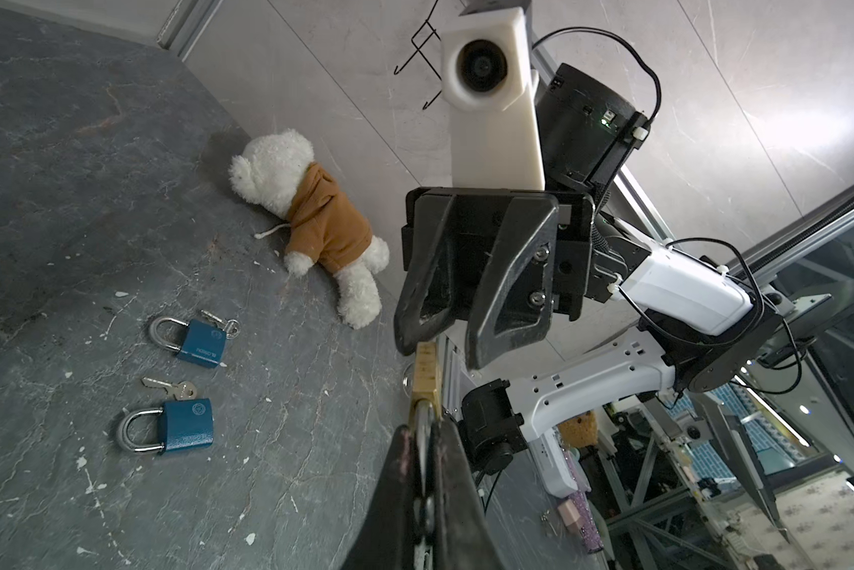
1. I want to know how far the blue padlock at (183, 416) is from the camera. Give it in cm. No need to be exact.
27
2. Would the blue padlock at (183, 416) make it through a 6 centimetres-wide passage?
Yes
